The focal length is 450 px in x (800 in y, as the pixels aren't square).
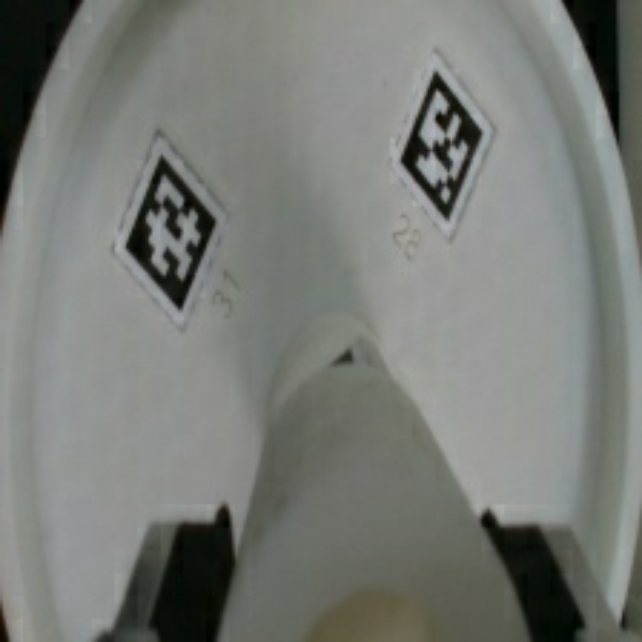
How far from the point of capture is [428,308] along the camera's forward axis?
0.504ft

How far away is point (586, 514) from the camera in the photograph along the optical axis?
0.529ft

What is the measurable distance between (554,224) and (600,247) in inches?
0.59

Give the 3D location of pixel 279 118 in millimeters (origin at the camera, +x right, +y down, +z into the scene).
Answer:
(-15, -36, 145)

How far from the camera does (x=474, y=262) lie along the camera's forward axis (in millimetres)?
154

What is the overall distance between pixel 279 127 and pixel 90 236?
0.062 meters

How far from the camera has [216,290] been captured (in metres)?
0.146

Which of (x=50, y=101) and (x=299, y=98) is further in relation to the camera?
(x=299, y=98)

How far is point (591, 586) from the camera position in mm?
75

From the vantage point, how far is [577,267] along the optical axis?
157 millimetres

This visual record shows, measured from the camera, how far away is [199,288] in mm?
146

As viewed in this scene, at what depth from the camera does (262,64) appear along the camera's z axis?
5.65 inches

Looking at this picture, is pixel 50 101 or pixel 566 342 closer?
pixel 50 101

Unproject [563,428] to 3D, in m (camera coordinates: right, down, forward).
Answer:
(0.084, 0.022, 0.160)

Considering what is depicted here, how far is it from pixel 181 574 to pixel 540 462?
0.129 m

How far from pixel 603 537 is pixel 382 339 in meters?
0.086

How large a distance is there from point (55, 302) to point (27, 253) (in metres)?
0.014

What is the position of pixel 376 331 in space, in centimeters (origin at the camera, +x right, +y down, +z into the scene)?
(1.7, 0.3, 15.3)

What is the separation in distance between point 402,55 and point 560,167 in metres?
0.058

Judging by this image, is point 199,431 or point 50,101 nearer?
point 50,101

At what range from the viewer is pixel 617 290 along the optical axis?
5.89 inches
